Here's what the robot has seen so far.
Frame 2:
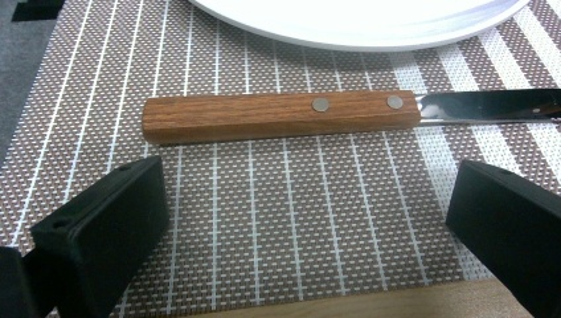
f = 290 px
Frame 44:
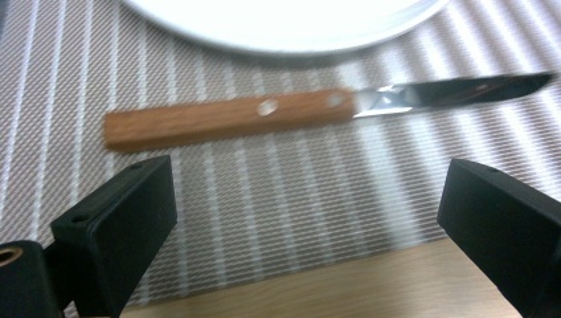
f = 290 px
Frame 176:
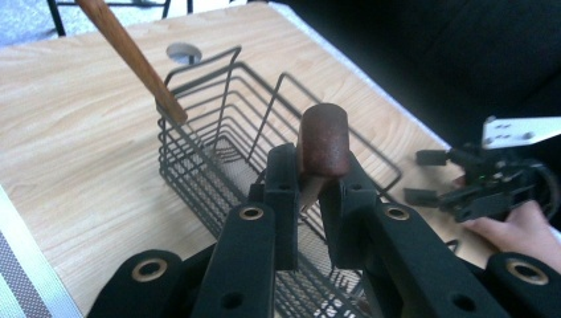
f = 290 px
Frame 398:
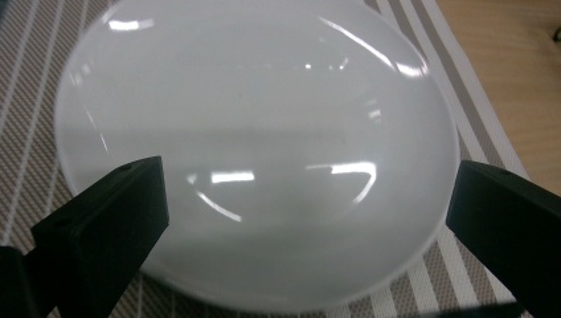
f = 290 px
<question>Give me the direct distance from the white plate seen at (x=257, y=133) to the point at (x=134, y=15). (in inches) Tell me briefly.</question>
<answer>That's roughly 3.8 inches.</answer>
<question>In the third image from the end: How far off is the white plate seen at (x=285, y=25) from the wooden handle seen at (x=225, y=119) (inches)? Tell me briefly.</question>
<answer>~2.5 inches</answer>
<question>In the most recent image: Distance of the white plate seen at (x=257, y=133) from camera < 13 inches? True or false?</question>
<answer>True</answer>
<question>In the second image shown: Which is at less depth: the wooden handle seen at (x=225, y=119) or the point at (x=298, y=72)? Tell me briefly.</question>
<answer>Looks like the wooden handle seen at (x=225, y=119).</answer>
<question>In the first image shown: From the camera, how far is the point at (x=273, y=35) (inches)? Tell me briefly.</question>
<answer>It's roughly 4.3 inches from the lens.</answer>
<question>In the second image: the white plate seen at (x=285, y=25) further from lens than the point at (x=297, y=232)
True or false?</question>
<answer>True</answer>
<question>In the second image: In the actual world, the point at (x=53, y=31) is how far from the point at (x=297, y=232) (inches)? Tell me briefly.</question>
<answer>5.9 inches or so.</answer>
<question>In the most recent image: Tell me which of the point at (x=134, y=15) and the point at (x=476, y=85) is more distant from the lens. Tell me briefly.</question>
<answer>The point at (x=476, y=85).</answer>
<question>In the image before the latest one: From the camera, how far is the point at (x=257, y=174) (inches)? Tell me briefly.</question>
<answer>13.0 inches.</answer>
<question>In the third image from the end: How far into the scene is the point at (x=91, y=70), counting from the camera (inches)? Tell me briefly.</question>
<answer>About 5.1 inches from the camera.</answer>
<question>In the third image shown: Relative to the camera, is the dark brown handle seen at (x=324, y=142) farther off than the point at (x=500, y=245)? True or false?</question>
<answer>False</answer>
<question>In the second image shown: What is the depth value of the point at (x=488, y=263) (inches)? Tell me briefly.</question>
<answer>Maybe 2.9 inches.</answer>
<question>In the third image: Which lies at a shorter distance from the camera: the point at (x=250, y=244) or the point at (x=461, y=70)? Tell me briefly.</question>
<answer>It's the point at (x=250, y=244).</answer>
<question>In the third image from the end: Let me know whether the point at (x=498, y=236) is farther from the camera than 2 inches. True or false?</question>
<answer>True</answer>
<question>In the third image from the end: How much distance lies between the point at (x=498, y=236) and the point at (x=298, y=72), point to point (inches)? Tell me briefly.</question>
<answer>About 3.9 inches, straight-line.</answer>
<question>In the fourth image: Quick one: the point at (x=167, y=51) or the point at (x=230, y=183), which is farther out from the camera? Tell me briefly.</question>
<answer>The point at (x=167, y=51).</answer>
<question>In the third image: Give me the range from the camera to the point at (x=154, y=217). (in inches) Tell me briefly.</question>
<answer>10.6 inches.</answer>
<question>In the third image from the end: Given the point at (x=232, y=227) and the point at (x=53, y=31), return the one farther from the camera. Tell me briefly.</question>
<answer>The more distant is the point at (x=53, y=31).</answer>
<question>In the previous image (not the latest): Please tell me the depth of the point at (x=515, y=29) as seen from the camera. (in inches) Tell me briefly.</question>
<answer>Looks like 36.4 inches.</answer>
